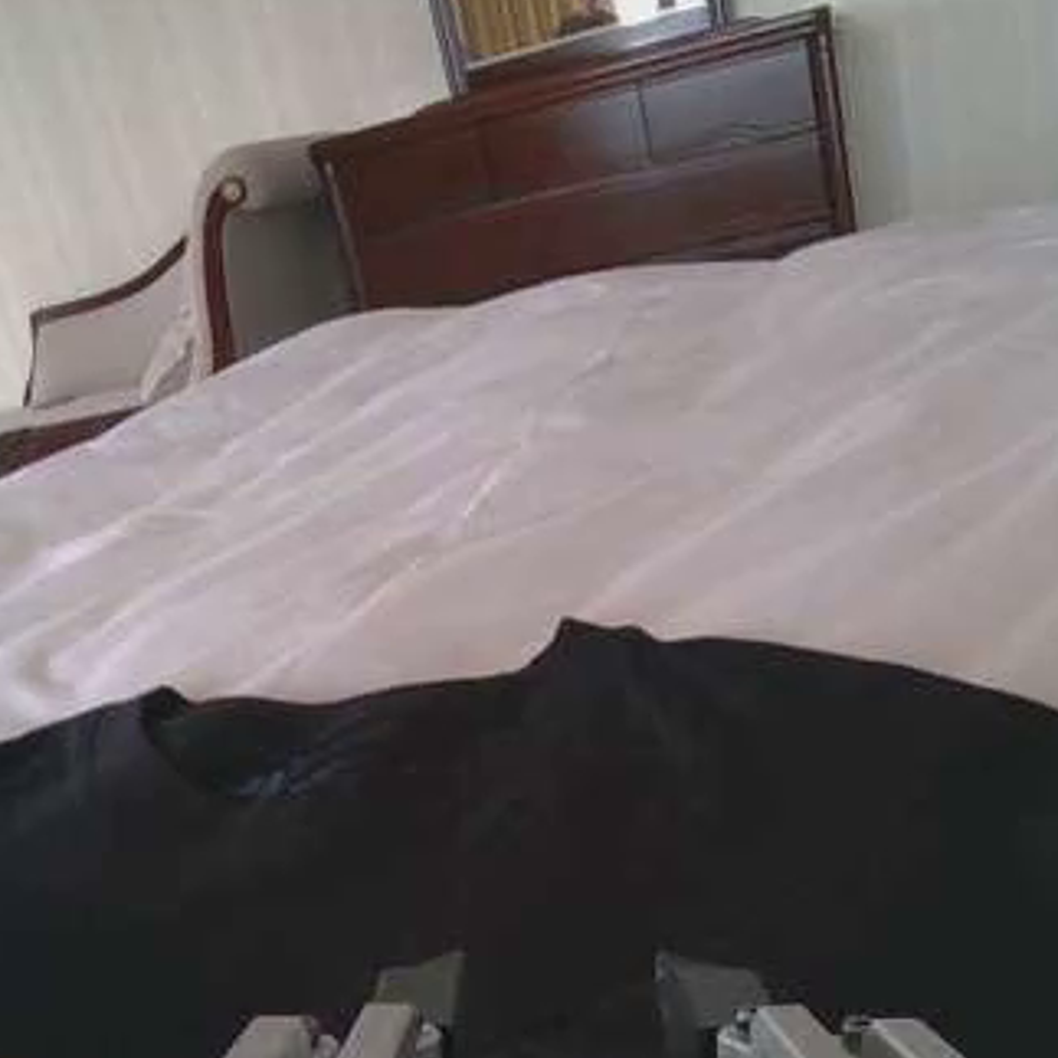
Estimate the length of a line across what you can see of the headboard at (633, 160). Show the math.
True size ≈ 110.8 cm
Edge pixels: (336, 212), (840, 125)
Apparent size = √((840 - 336)² + (212 - 125)²) = 511 px
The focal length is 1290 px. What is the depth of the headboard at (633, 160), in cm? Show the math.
Depth = focal length × true size / apparent size = 1290 × 110.8 / 511 = 279.7 cm
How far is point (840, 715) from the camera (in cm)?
36.7
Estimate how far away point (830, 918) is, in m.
0.290
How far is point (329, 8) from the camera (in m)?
3.165
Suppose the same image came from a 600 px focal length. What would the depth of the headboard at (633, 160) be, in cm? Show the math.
Depth = focal length × true size / apparent size = 600 × 110.8 / 511 = 130.1 cm
